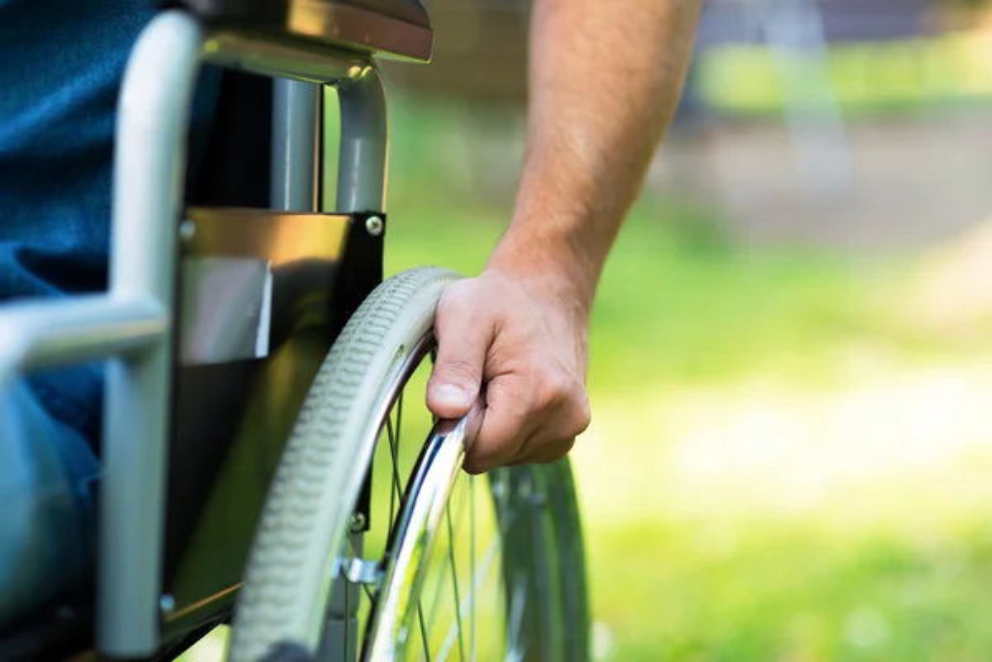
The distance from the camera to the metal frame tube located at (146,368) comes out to 4 feet.
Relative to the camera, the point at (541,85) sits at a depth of 6 feet.
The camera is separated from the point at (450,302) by 5 feet.
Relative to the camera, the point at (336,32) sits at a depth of 4 feet.
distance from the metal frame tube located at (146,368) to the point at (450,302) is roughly 1 foot
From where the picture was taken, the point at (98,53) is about 5 feet away.
